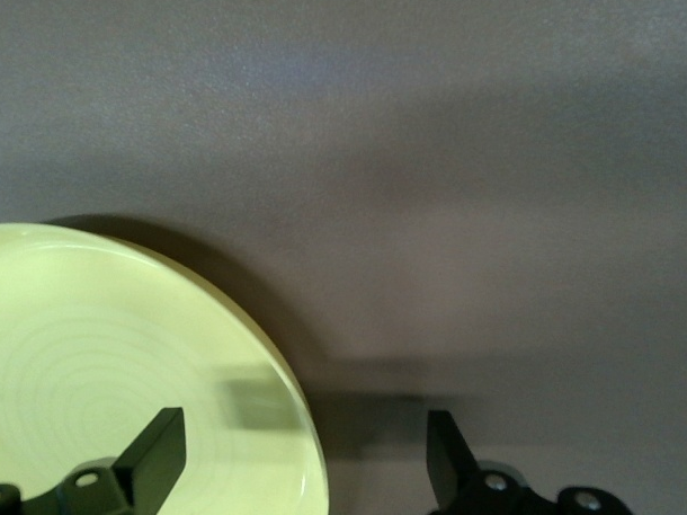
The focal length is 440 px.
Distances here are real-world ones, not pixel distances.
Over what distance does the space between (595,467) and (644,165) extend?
10.4cm

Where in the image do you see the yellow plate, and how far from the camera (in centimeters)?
[101, 365], 16.4 centimeters

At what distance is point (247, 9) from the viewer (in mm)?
124

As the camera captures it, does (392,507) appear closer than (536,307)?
No

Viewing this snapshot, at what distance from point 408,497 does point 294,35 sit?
0.166 m

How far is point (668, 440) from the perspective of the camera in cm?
14.5

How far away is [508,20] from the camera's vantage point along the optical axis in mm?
116

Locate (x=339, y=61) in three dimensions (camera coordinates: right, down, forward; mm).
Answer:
(-1, -56, 125)

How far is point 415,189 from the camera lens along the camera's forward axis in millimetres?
132

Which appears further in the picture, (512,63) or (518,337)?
(518,337)

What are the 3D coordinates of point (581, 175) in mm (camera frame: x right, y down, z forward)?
(68, -24, 125)

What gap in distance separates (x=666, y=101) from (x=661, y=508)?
13.8 cm

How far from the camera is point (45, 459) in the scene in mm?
183

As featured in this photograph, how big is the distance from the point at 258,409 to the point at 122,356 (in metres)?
0.055

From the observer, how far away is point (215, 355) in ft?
0.506

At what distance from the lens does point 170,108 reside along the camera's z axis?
5.29 inches

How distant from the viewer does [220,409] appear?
16.2cm

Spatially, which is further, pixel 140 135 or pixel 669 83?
pixel 140 135
